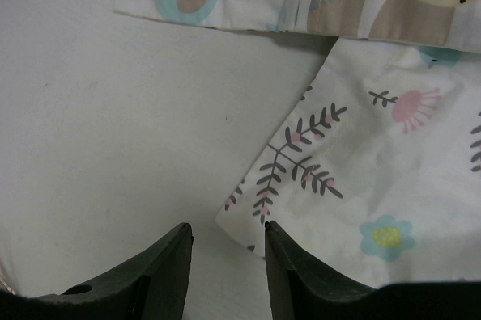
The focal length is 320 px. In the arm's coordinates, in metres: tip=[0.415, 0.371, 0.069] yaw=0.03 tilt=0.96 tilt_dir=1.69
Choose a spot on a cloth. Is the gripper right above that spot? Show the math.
Cloth: at (376, 175)
Spot straight below the gripper: (237, 225)
Offset right in the picture ≈ 0.075 m
Offset up in the picture ≈ 0.025 m
Picture right, in the arm's axes = (cos(yaw), sin(yaw)) = (cos(0.03), sin(0.03)) = (1.000, 0.030)
Picture up, in the arm's axes = (-sin(yaw), cos(yaw)) = (-0.030, 1.000)
Move = offset right · picture right + offset up · picture up = 0.075 · (1.000, 0.030) + 0.025 · (-0.030, 1.000) = (0.074, 0.027) m
Goal = tip + move = (0.415, 0.371) + (0.074, 0.027) = (0.489, 0.398) m
Distance to move = √(0.074² + 0.027²) = 0.079 m
Lined up (within 0.02 m)? 0.079 ≥ 0.02, so no
